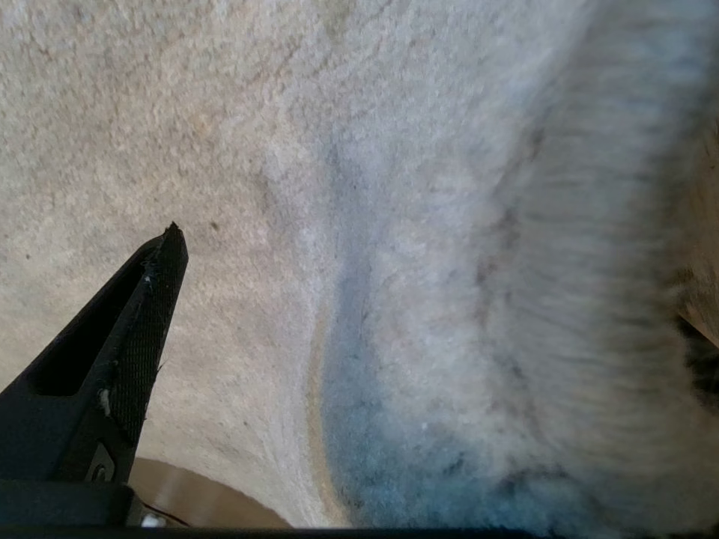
Of the two, point (105, 248) and point (100, 74), the one nearest the camera is point (100, 74).
In camera coordinates, point (39, 59) has a depth of 16.9cm.
From the viewpoint, point (232, 421) is farther than point (117, 126) by approximately 19.9cm.
From the viewpoint of this photo, point (187, 171) is 19.5cm away.
The camera sees point (234, 407) at a depth of 36.2cm.
